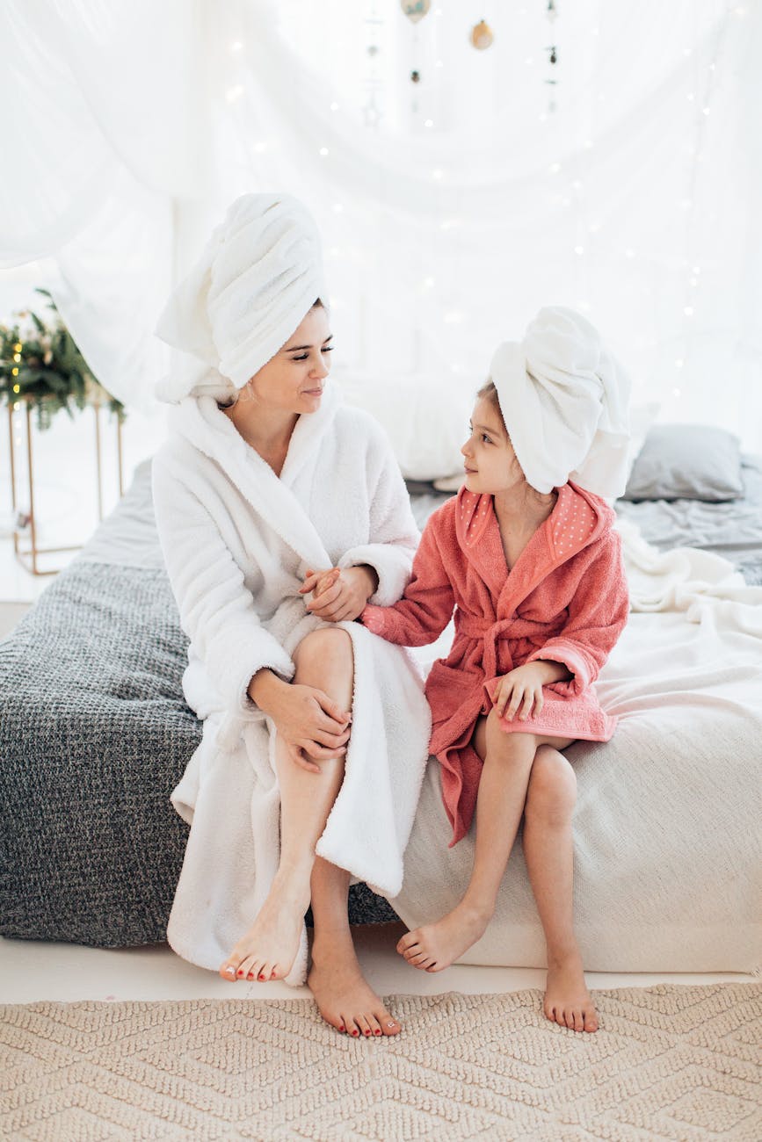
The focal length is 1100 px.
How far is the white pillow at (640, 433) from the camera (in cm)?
312.7
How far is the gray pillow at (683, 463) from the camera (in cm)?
303.4
